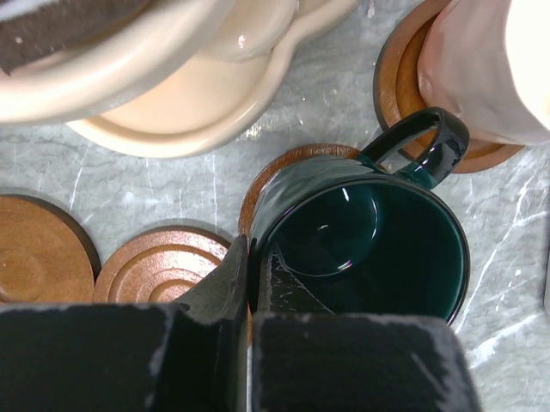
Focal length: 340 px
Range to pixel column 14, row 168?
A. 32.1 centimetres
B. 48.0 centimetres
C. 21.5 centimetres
C.
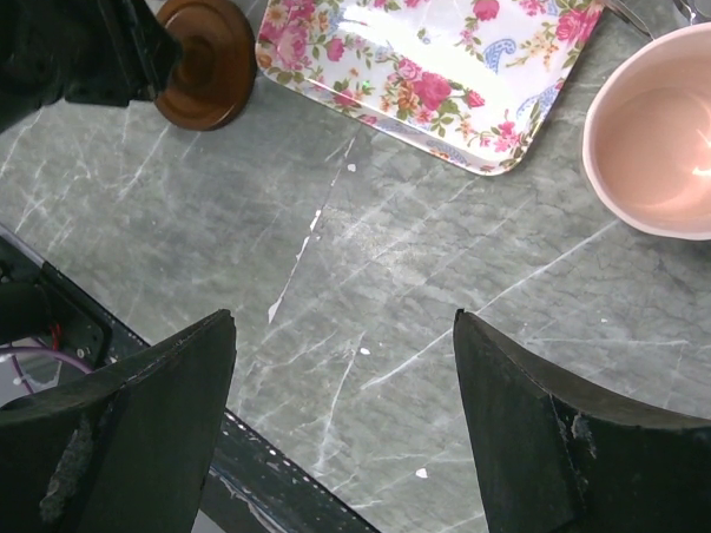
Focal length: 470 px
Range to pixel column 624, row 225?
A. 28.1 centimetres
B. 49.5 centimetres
A.
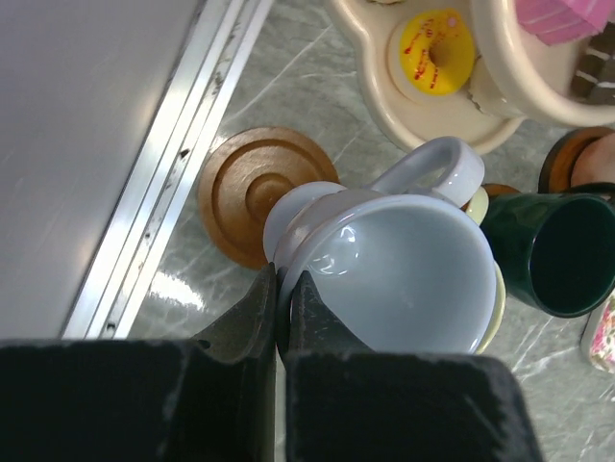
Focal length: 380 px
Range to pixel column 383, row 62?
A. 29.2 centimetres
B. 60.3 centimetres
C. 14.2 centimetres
A.
